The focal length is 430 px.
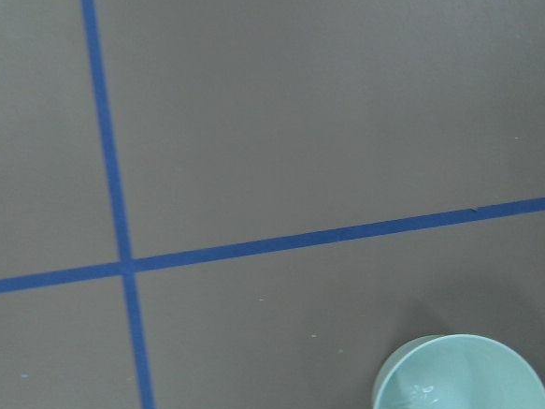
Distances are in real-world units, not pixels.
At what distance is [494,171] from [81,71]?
1.072ft

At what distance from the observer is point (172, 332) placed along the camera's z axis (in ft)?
1.067

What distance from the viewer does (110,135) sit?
0.330 m

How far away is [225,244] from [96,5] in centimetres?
20.8

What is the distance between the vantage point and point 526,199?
13.30 inches

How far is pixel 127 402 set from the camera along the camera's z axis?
323mm

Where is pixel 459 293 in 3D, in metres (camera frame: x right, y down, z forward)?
(0.144, 0.069, 0.333)

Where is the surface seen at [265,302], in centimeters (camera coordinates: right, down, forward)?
(-0.6, 7.4, 32.8)

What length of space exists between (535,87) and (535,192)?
0.273 feet

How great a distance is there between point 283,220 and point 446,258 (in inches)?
5.09

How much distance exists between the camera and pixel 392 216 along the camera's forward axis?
0.334m

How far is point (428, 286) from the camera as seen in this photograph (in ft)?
1.092

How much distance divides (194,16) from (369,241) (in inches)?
8.63

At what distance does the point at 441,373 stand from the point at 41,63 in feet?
1.264

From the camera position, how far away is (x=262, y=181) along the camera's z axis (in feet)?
1.088

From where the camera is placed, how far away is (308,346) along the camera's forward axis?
328 mm

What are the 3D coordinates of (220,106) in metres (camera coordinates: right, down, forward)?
(-0.040, -0.075, 0.333)

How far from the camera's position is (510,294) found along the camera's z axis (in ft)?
1.099
